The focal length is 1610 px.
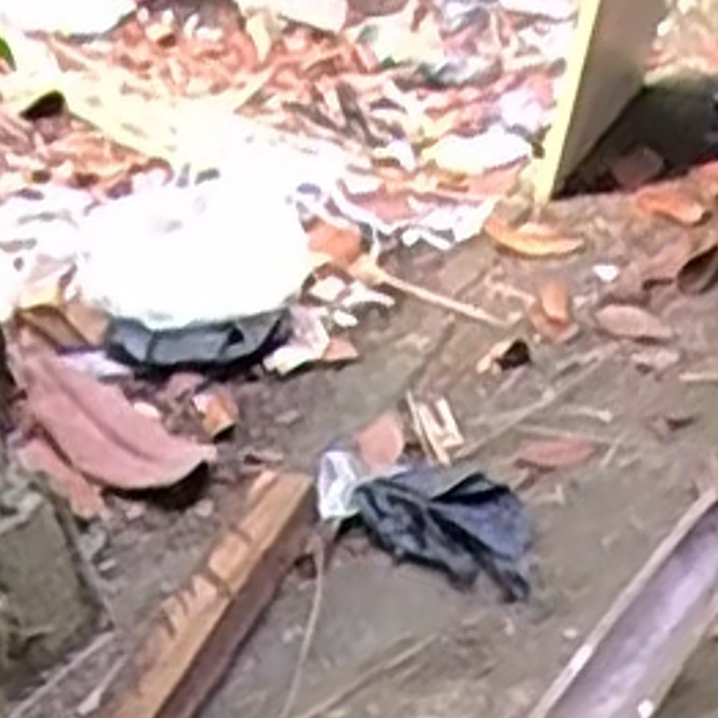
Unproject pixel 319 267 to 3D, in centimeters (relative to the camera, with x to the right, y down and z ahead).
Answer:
(-4.9, -11.2, 200.0)

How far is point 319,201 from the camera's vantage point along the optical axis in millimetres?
2143

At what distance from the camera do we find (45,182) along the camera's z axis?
2.23m

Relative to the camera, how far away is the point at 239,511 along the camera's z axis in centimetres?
153.0

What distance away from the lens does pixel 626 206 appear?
84.02 inches

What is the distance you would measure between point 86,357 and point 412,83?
1158 mm

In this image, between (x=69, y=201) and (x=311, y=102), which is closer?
(x=69, y=201)

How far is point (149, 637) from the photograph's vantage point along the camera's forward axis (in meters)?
1.34

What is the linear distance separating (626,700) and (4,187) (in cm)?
136.4

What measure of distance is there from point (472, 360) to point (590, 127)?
538mm

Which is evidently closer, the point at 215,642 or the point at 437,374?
the point at 215,642

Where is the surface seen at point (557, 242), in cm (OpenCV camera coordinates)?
(25.4, -14.8, 207.5)

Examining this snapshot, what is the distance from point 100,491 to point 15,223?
23.10 inches

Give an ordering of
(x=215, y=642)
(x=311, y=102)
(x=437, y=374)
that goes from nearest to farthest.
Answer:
(x=215, y=642) → (x=437, y=374) → (x=311, y=102)

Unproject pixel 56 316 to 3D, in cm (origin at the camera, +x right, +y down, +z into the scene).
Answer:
(-34.5, -4.8, 184.7)

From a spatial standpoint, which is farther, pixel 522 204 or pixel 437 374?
pixel 522 204

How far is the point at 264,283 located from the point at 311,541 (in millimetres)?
518

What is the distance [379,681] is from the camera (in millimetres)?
1330

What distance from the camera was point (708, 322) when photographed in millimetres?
1854

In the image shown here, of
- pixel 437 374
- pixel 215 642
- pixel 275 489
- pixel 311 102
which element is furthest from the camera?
pixel 311 102

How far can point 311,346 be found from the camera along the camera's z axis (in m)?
1.87

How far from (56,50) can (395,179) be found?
80.4 centimetres

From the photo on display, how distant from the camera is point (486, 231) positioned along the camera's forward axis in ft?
6.97
